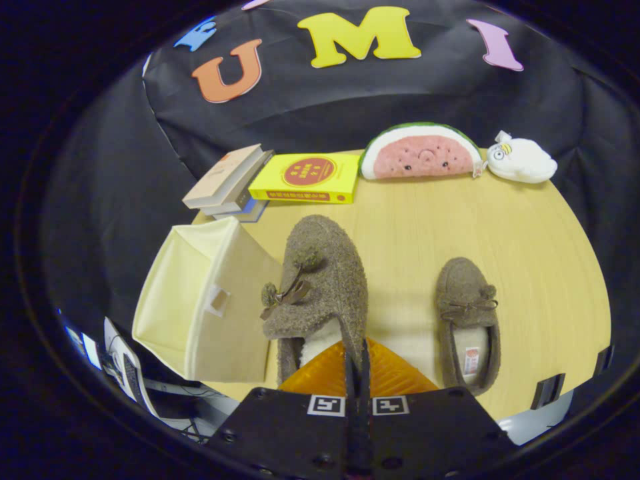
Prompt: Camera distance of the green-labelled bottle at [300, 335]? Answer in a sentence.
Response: I can't find the green-labelled bottle in this picture.

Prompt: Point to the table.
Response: [533, 267]

